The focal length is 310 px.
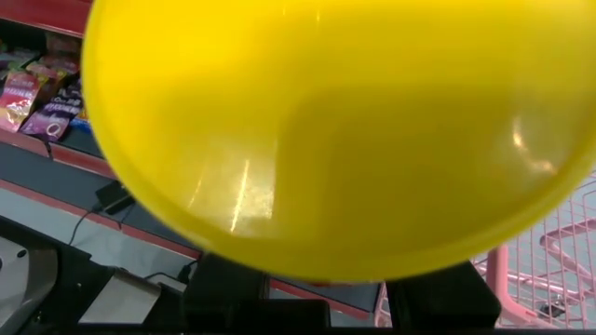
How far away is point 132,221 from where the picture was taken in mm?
1055

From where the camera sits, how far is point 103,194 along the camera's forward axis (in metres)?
1.072

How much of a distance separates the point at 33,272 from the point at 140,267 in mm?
856

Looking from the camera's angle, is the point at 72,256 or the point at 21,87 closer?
the point at 72,256

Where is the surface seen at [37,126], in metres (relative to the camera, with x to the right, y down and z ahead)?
(-0.629, -0.102, 0.741)

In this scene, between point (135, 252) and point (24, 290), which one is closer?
point (24, 290)

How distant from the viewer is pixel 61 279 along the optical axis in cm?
29.5

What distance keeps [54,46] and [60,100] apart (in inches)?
9.32

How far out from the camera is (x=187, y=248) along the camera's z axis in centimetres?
103.9

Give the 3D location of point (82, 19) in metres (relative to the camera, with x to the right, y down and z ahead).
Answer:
(-0.217, -0.151, 0.309)

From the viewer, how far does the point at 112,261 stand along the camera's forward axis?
1062 mm

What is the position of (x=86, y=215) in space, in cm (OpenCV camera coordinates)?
(-74.8, 17.1, 108.5)

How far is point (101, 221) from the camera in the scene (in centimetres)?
108.0

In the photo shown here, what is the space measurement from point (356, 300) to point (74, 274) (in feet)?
2.621

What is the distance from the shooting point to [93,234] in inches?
43.15

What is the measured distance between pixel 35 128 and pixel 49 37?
35.1 cm

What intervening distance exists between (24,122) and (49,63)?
0.201 meters

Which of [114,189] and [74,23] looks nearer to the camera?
[74,23]

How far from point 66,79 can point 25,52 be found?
0.207 m

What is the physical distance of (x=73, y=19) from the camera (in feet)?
1.021

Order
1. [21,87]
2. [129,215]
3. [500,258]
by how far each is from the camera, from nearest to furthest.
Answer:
[500,258], [21,87], [129,215]

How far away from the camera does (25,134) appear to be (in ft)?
2.422

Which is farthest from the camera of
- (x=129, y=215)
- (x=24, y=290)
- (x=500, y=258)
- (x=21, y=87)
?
(x=129, y=215)
